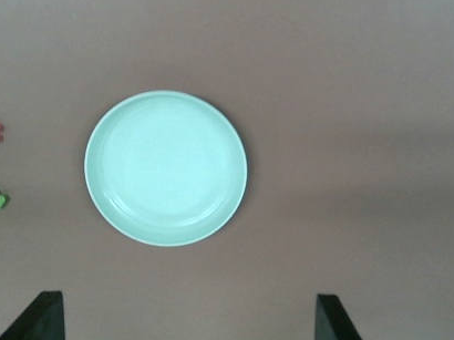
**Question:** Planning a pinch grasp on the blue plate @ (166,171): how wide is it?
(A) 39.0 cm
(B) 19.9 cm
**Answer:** B

